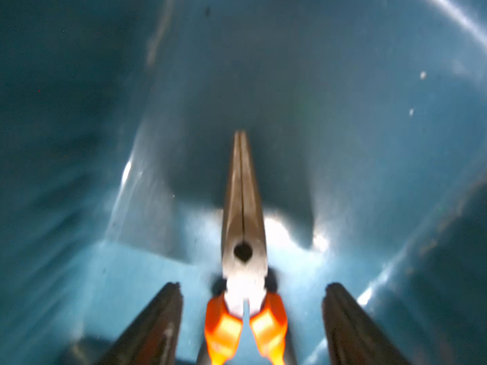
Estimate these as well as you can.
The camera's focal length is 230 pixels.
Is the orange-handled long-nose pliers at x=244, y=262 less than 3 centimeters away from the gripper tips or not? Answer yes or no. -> yes
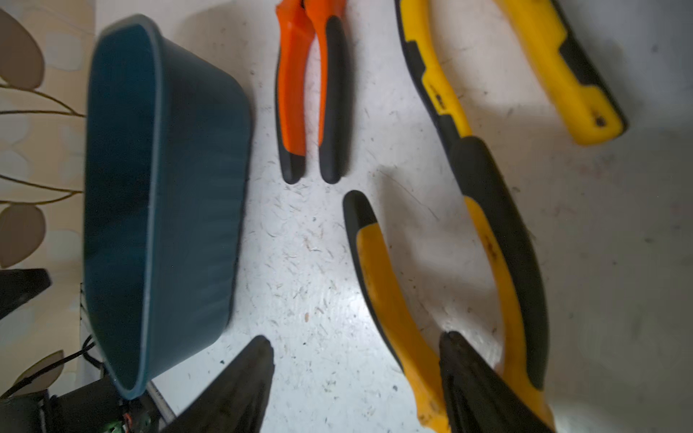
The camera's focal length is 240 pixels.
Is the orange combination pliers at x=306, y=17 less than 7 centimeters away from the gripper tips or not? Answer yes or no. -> no
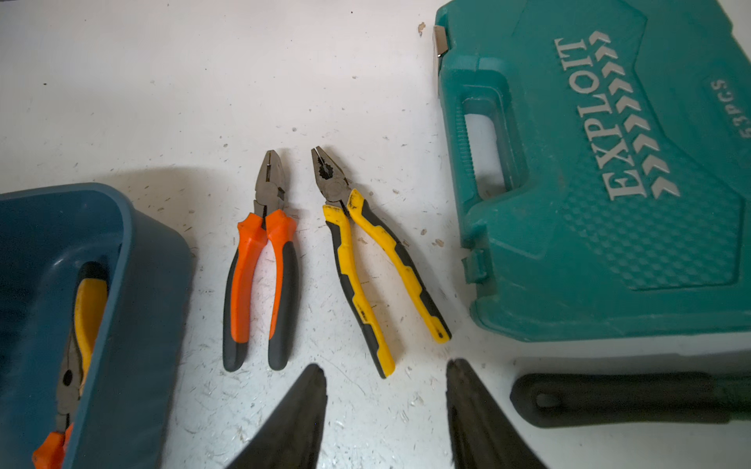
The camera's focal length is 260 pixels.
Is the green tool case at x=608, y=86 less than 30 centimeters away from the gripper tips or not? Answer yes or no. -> yes
